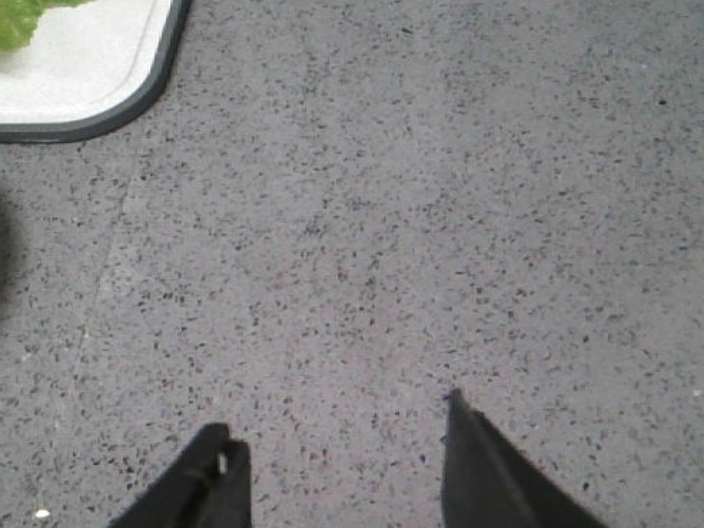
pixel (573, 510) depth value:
8.3 centimetres
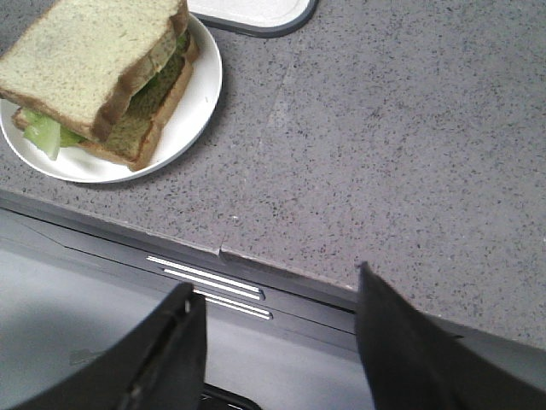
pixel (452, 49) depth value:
36.5 centimetres
